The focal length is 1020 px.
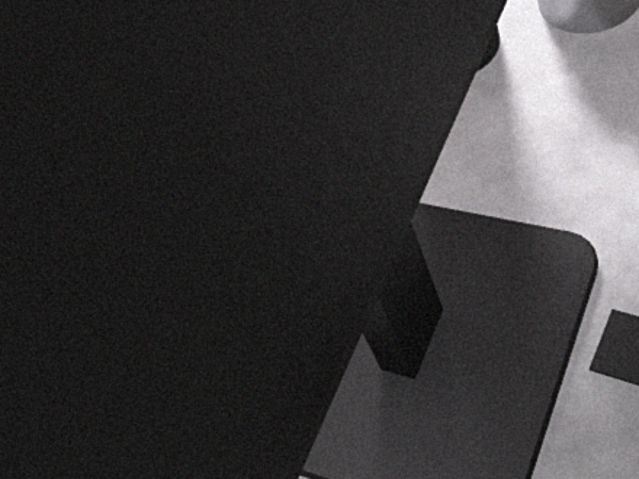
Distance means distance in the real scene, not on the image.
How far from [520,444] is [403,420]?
7.7 centimetres

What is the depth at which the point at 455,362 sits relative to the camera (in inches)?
26.71

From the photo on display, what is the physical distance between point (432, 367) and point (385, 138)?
20.4 centimetres

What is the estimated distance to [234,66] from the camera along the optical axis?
0.395 meters

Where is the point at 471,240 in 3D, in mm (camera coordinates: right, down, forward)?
(109, 1, 728)

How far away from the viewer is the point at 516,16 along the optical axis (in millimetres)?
852

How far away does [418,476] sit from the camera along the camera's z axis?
642 millimetres

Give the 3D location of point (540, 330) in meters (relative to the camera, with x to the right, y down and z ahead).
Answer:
(0.146, 0.060, 0.674)

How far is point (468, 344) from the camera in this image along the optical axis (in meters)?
0.683

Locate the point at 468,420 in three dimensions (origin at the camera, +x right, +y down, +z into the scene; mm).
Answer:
(95, 115, 653)

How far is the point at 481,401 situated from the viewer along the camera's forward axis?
65.8 cm

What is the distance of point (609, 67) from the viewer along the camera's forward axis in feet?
2.603

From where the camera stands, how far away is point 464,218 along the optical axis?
0.740 metres

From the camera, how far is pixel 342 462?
2.171 feet
